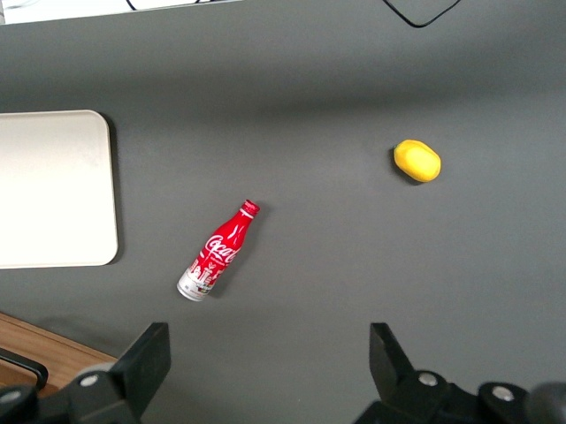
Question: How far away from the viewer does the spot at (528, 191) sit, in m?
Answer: 0.581 meters

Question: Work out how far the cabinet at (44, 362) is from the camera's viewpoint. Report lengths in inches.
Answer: 21.4 inches

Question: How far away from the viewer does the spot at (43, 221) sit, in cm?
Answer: 59.6 centimeters

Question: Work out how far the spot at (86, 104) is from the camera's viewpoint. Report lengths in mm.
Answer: 574 millimeters

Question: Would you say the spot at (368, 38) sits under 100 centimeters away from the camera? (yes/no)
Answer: Yes

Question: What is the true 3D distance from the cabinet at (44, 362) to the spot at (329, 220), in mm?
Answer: 519 millimeters

